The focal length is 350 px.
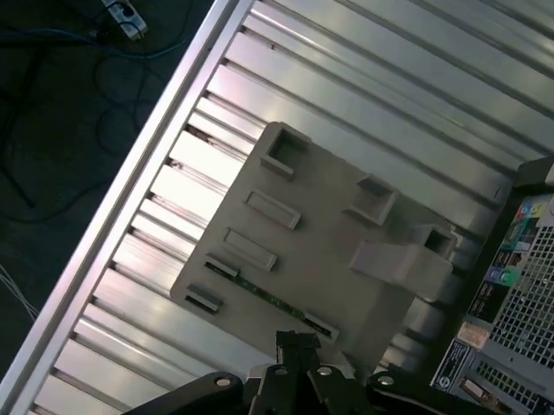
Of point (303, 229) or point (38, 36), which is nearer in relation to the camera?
point (303, 229)

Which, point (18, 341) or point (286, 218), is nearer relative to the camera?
point (286, 218)

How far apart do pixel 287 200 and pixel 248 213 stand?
0.041 m

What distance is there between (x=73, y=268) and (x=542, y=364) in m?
0.407

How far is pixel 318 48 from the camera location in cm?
36.9

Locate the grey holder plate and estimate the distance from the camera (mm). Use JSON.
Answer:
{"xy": [329, 233], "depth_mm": 349}

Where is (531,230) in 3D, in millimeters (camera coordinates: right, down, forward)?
(232, 21, 317)

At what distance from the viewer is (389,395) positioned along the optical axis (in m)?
0.108

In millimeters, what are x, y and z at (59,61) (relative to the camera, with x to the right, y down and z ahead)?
(-727, -490, 1158)

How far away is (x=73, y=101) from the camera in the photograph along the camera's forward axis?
115.5cm

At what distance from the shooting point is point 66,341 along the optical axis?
0.345 m

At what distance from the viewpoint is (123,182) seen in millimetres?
352

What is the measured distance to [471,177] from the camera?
36.6 centimetres

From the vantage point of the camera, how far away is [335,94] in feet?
1.200

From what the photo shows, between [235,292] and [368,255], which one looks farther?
[235,292]

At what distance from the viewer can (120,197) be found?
1.152 ft

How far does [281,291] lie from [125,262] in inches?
6.29

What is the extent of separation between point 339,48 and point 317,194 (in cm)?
15.7
